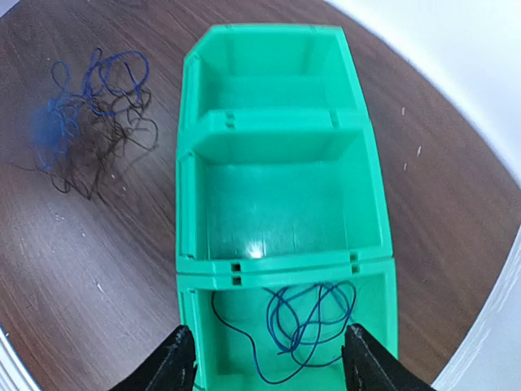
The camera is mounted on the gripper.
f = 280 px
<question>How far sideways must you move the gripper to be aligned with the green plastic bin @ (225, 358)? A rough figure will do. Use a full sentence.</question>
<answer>Measured sideways from the fingers, the position of the green plastic bin @ (225, 358) is 41 millimeters left.</answer>
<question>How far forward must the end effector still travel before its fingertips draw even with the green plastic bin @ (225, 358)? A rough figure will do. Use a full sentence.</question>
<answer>In the gripper's forward direction, the gap from the tips to the green plastic bin @ (225, 358) measures 91 millimeters.</answer>
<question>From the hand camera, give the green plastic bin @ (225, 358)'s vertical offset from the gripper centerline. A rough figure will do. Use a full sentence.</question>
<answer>In the tool frame, the up-or-down offset from the tool line to the green plastic bin @ (225, 358) is 160 millimeters down.</answer>
